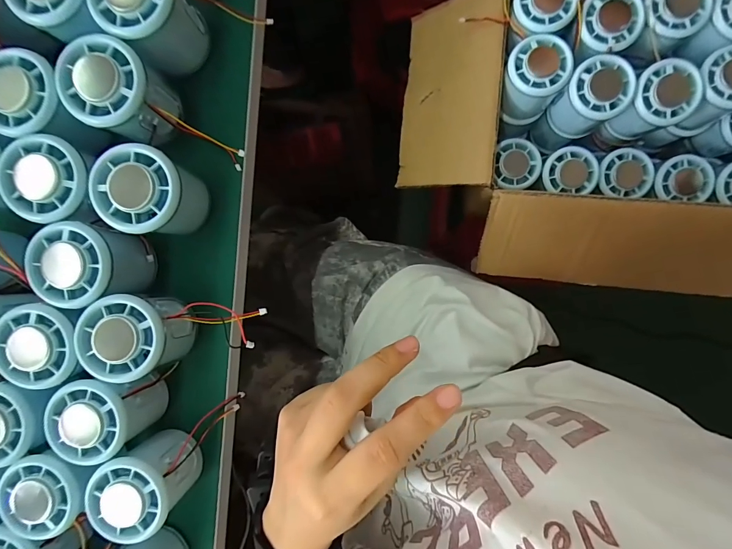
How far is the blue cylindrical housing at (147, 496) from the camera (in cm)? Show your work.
Edge pixels: (93, 529), (188, 434)
Real size ≈ 9.7 cm
Size in the image = sqrt((188 - 93)^2 + (529 - 434)^2) = 134 px
Focal length ≈ 360 px
Depth = focal length * real size / size in the image = 360 * 9.7 / 134 = 26.1 cm
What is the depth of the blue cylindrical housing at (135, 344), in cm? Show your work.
Edge pixels: (74, 339), (195, 339)
Real size ≈ 8.7 cm
Size in the image = 195 - 74 = 121 px
Depth = focal length * real size / size in the image = 360 * 8.7 / 121 = 25.9 cm
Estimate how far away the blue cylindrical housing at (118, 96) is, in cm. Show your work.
Edge pixels: (54, 66), (182, 111)
Real size ≈ 9.7 cm
Size in the image = sqrt((182 - 54)^2 + (111 - 66)^2) = 136 px
Depth = focal length * real size / size in the image = 360 * 9.7 / 136 = 25.7 cm
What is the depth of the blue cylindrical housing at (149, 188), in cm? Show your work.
Edge pixels: (88, 190), (208, 191)
Real size ≈ 8.6 cm
Size in the image = sqrt((208 - 88)^2 + (191 - 190)^2) = 120 px
Depth = focal length * real size / size in the image = 360 * 8.6 / 120 = 25.8 cm
